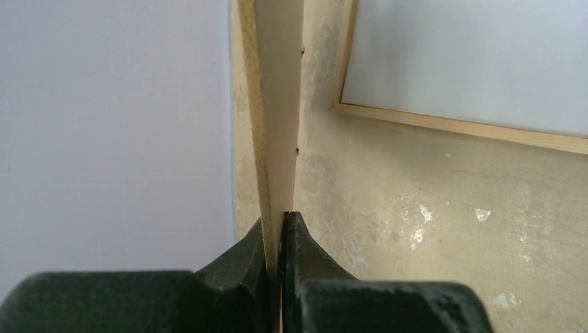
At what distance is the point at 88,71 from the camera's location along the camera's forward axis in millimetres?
513

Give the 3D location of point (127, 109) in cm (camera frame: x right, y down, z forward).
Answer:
(-32.6, -11.5, 56.5)

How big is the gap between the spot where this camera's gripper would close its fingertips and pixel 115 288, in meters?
0.117

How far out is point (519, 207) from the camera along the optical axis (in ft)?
1.134

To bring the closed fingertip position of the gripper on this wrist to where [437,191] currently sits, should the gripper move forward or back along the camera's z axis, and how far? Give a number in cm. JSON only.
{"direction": "forward", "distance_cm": 25.8}

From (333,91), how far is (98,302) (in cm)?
50.1

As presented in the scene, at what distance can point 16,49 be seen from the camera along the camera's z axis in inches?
17.59

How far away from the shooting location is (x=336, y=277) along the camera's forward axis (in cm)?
7.4

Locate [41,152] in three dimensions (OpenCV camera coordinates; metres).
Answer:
(-0.419, -0.027, 0.481)

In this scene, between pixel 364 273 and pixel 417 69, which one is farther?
pixel 364 273

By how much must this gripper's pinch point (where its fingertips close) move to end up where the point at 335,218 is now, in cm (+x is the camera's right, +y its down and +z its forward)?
(7.3, 6.1, 37.9)

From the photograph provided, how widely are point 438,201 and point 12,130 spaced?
2.106 ft

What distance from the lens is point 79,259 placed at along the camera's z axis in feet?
1.746

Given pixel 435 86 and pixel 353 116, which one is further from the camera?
pixel 353 116

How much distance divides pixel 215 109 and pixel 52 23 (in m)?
0.317

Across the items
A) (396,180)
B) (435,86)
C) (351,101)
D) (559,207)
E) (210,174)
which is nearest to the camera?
(559,207)

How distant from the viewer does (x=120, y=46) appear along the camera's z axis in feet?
1.784

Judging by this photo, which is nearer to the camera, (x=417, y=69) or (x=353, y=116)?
(x=417, y=69)

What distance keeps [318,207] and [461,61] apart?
1.051ft

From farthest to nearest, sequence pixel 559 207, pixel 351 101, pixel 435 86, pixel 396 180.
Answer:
1. pixel 351 101
2. pixel 396 180
3. pixel 435 86
4. pixel 559 207

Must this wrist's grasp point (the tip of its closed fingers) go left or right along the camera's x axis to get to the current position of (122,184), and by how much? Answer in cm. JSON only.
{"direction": "left", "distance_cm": 33.2}

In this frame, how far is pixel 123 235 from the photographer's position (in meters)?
0.583

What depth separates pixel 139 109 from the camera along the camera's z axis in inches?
22.79

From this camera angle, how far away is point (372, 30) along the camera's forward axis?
44.7cm

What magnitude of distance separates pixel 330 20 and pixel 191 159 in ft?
1.343

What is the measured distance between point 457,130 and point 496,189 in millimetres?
85

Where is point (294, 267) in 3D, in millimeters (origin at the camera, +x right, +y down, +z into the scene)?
(-1, 27, 81)
